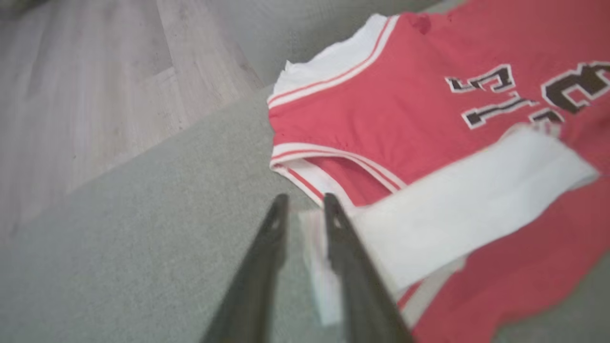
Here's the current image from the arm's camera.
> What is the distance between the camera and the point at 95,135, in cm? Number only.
79.3
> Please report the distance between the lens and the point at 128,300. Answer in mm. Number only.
166
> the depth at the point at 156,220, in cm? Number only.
19.3
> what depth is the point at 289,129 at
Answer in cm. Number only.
19.6
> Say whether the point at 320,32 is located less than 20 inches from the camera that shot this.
yes
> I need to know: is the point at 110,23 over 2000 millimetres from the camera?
no
